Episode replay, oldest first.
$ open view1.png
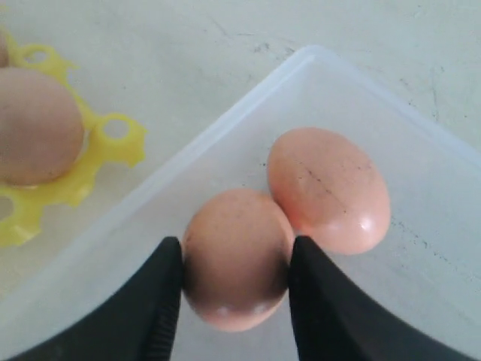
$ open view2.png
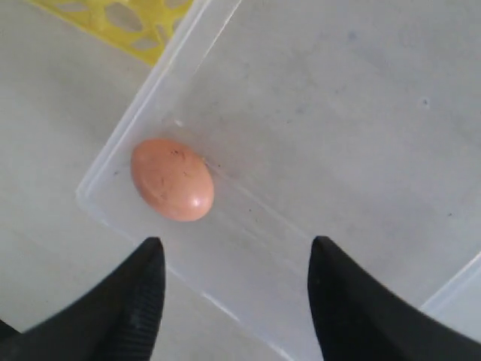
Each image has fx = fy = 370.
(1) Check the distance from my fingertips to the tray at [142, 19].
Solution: 7.2 inches
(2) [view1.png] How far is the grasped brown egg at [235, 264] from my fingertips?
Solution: 0.7 inches
